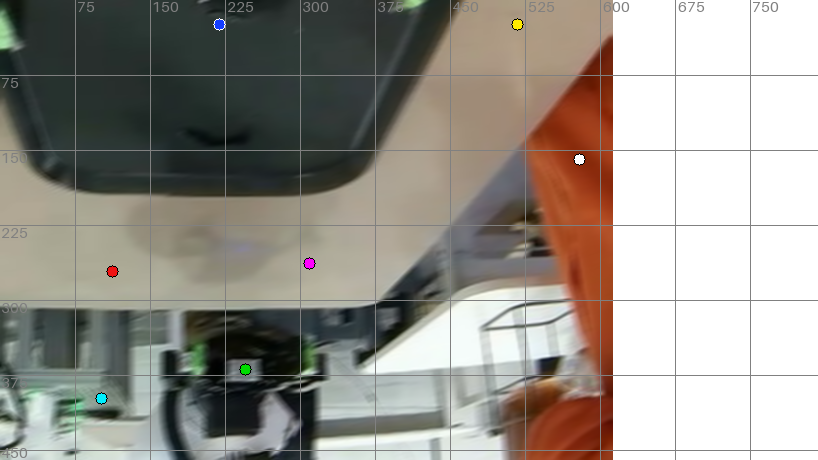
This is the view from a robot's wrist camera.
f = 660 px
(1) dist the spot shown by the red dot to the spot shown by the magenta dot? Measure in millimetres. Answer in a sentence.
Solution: The straight-line distance between the spot shown by the red dot and the spot shown by the magenta dot is 228 millimeters.
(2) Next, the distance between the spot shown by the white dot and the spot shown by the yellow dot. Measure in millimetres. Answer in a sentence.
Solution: Going straight from the spot shown by the white dot to the spot shown by the yellow dot covers 173 millimeters.
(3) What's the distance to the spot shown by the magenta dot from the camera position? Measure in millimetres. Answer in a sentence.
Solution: The estimated depth of the spot shown by the magenta dot from the camera is 752 millimeters.
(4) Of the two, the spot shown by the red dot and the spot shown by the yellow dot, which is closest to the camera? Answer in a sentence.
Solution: In the depth comparison of the spot shown by the red dot and the spot shown by the yellow dot, the closer one is the spot shown by the yellow dot.
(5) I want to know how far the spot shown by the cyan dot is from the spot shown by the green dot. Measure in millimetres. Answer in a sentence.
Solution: The straight-line distance between the spot shown by the cyan dot and the spot shown by the green dot is 2114 millimeters.
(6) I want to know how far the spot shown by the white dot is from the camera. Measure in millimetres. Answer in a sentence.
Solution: The camera is separated from the spot shown by the white dot by 515 millimeters.
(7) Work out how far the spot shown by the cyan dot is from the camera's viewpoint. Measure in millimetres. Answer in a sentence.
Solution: The estimated depth of the spot shown by the cyan dot from the camera is 2493 millimeters.
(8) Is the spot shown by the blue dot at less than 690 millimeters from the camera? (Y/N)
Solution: Y
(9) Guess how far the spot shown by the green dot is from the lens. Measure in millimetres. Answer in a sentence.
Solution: The range from the camera to the spot shown by the green dot is 599 millimeters.
